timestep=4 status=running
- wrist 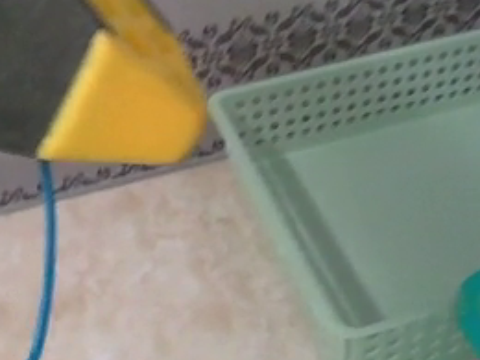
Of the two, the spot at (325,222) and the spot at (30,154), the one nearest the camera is the spot at (30,154).
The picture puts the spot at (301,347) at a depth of 523mm.
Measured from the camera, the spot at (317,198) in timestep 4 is 627mm away.
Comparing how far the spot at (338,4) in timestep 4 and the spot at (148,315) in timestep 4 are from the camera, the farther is the spot at (338,4) in timestep 4.
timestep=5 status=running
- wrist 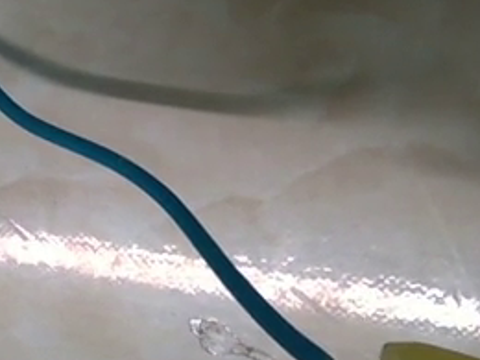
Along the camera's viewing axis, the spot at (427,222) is 129mm out.
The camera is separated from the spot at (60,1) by 127mm.
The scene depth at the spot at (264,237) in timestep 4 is 598mm.
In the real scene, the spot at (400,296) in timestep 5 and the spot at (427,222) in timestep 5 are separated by 15mm, point to point.
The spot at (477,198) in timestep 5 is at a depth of 125mm.
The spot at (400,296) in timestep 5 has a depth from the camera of 135mm.
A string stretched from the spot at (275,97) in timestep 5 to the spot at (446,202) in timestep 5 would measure 33mm.
